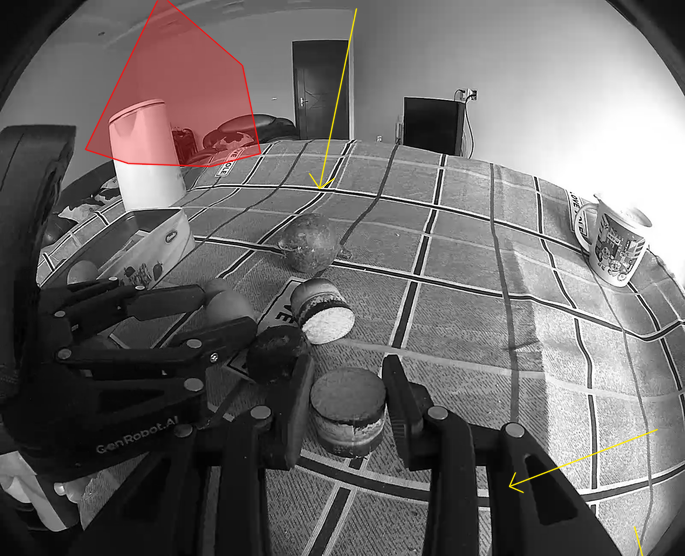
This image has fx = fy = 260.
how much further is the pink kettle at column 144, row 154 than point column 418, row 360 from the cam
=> Measured from the camera, the pink kettle at column 144, row 154 sits behind point column 418, row 360 by 15.3 centimeters.
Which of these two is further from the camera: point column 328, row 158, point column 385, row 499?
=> In terms of distance to the camera, between point column 328, row 158 and point column 385, row 499 the larger belongs to point column 328, row 158.
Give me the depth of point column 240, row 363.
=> The distance from the camera to point column 240, row 363 is 15.1 centimeters.
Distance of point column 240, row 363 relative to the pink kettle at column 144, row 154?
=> The actual distance between the pink kettle at column 144, row 154 and point column 240, row 363 is close to 42.7 centimeters.
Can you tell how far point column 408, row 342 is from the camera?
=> The picture puts point column 408, row 342 at a depth of 16.1 centimeters.
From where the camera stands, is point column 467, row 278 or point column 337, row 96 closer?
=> Looking at point column 467, row 278 and point column 337, row 96, the camera sits closer to point column 467, row 278.
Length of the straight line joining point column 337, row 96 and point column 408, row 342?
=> Point column 337, row 96 and point column 408, row 342 sit about 458.4 centimeters from each other.
